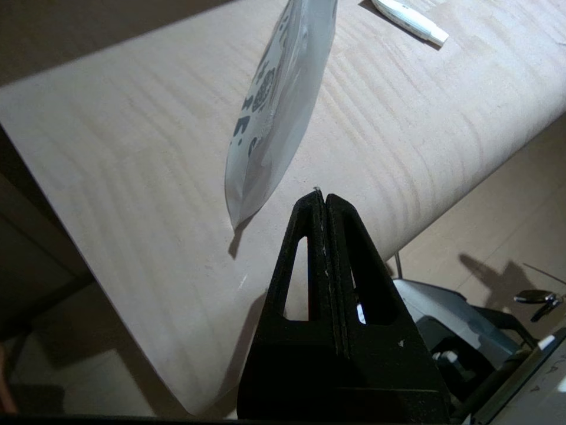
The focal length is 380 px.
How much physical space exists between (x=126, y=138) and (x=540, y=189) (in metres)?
1.35

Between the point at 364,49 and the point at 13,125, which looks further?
the point at 364,49

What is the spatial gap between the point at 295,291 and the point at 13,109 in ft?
0.61

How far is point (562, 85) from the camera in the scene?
0.31 meters

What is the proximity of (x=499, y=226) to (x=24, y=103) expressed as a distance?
47.87 inches

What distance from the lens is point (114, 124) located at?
8.79 inches

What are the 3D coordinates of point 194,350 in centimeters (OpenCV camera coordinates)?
(-4.2, 6.5, 18.1)

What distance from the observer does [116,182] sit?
0.682 feet

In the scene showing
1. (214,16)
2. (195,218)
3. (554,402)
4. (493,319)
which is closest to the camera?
(195,218)

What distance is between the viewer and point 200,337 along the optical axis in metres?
0.18

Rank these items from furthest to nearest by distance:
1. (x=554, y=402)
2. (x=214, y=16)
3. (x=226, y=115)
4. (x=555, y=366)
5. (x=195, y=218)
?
(x=555, y=366) → (x=554, y=402) → (x=214, y=16) → (x=226, y=115) → (x=195, y=218)

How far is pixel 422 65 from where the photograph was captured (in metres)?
0.29

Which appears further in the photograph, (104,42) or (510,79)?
(510,79)

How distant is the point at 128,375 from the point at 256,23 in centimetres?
91.5

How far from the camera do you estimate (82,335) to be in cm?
95.3

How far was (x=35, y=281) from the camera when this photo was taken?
32.91 inches

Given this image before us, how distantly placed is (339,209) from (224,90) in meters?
0.16

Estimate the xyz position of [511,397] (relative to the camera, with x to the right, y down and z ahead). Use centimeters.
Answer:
(22.7, 18.4, 37.2)

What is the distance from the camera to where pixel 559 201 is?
1.20 metres

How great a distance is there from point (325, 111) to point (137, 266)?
0.489 ft

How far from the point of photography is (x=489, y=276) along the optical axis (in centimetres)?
107.0

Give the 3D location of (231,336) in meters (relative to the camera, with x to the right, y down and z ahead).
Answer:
(-0.025, 0.061, 0.188)

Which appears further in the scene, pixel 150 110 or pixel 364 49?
pixel 364 49
